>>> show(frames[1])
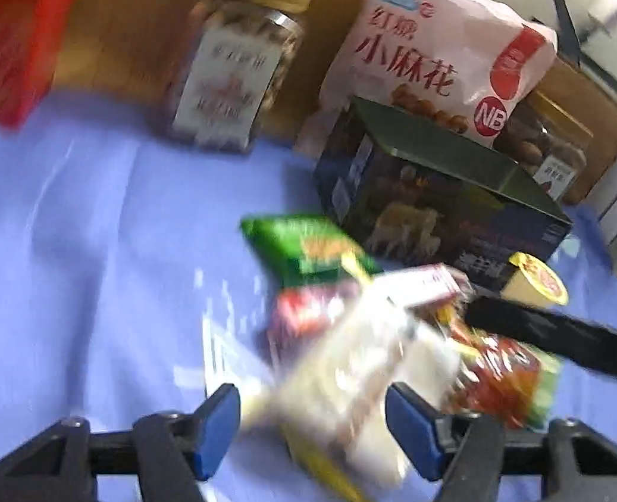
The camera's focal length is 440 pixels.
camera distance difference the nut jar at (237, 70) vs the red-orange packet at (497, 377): 8cm.
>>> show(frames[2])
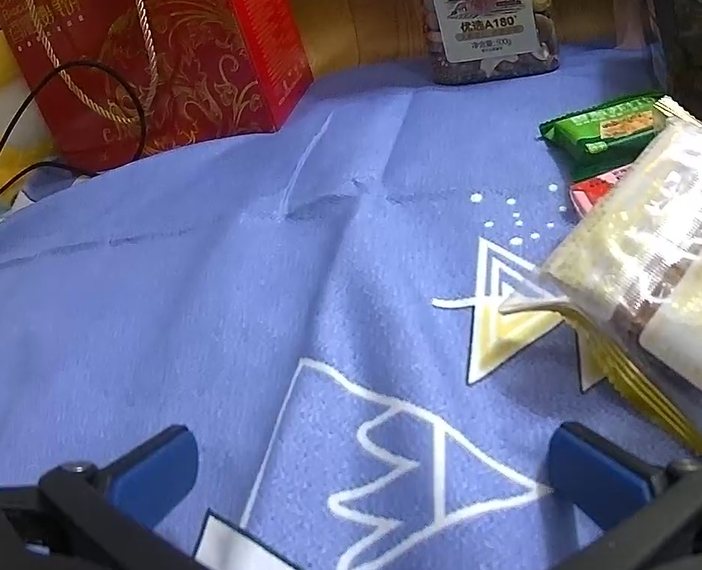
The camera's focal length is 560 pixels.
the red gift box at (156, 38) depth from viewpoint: 35cm.
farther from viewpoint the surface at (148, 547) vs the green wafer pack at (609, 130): The green wafer pack at (609, 130).
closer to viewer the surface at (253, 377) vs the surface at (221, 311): The surface at (253, 377).
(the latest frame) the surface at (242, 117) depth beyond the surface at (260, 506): 23cm.
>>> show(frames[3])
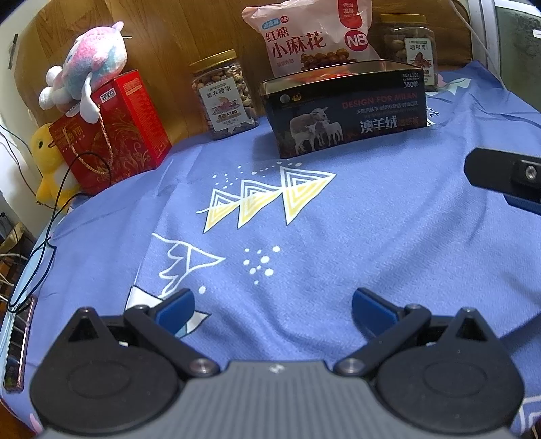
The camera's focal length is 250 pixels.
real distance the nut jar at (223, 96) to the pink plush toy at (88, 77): 25cm.
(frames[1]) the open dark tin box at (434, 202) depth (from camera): 31cm.
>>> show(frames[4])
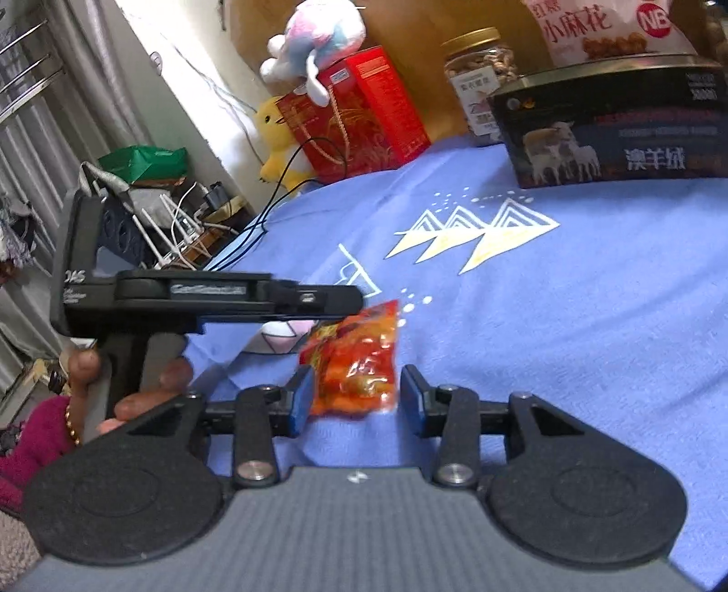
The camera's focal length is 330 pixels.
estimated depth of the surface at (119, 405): 14cm.
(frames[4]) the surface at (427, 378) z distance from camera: 16cm.
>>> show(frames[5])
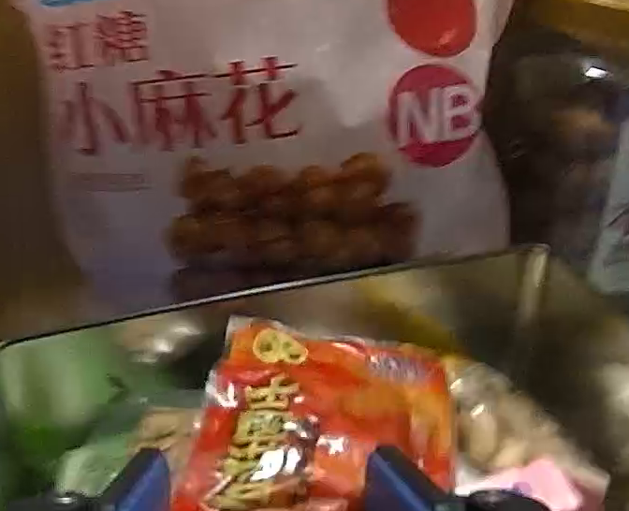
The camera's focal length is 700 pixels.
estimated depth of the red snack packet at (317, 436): 16cm.
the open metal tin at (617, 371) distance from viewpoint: 21cm.
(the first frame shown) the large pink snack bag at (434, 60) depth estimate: 37cm.
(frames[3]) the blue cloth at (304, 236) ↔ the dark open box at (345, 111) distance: 16cm.
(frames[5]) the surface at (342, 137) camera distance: 27cm.
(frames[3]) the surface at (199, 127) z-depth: 49cm.
